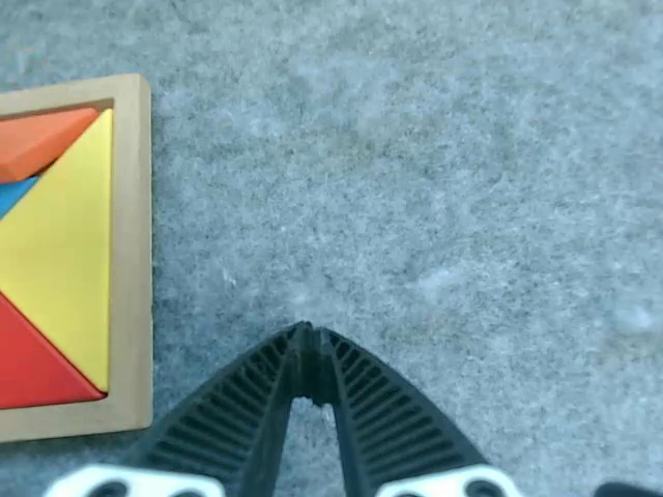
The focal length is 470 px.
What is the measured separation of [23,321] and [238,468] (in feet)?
0.34

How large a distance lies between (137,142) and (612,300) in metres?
0.16

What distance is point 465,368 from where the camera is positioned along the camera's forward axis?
0.14 meters

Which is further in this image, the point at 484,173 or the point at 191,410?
the point at 484,173

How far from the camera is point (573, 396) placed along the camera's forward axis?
135 millimetres

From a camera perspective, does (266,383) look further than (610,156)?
No

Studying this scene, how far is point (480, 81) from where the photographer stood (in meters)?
0.16

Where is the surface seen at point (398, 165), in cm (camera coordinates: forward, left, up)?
(15.7, -1.9, 2.8)

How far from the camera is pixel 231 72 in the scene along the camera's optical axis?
0.17 metres

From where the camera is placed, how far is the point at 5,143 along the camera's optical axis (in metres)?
0.16

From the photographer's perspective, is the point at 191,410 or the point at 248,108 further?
the point at 248,108

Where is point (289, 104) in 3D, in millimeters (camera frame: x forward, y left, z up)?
(166, 19, 52)

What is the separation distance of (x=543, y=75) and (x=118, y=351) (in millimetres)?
164

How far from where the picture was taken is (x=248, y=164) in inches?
6.38

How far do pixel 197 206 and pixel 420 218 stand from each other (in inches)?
2.98

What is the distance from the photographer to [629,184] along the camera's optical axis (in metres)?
0.15

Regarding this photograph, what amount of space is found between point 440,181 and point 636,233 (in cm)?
6.1

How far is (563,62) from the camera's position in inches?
6.28

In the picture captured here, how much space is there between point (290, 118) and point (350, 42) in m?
0.04

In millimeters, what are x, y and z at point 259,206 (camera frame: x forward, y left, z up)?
(158, 28, 14)

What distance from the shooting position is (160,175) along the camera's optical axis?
164 millimetres
